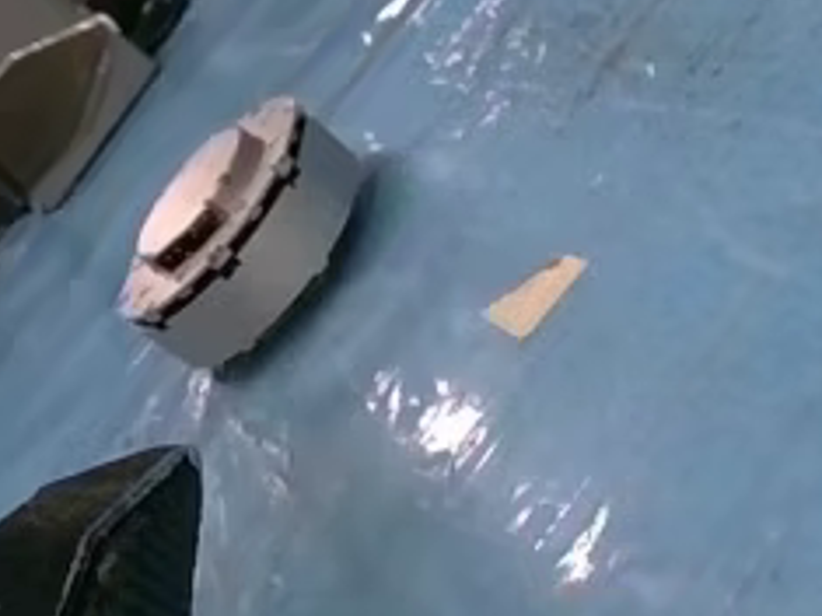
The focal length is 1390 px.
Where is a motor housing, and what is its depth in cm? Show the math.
Pixel: (229, 229)
Endpoints: (155, 339), (328, 128)
Apparent size = sqrt((328 - 155)**2 + (339 - 128)**2) = 273 px
Real size ~ 8.7 cm
Depth = focal length * real size / apparent size = 1390 * 8.7 / 273 = 44.3 cm
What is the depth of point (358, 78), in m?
0.540
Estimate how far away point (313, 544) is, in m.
0.343
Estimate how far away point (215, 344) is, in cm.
44.1
